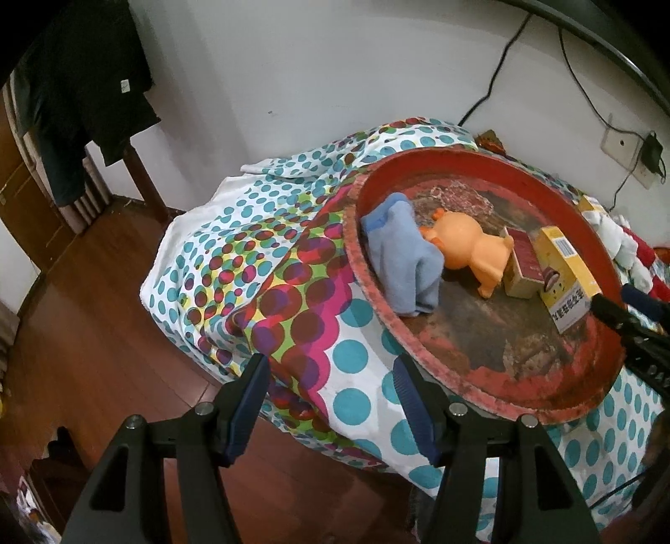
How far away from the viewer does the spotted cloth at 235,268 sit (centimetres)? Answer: roughly 36.3 centimetres
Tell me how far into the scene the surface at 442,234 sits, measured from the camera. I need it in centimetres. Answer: roughly 18.7 centimetres
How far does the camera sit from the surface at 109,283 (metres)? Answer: roughly 1.076 metres
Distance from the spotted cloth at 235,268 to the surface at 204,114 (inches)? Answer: roughly 24.7 inches
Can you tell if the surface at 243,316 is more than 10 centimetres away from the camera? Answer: yes
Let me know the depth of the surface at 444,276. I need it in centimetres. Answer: roughly 20.7 centimetres
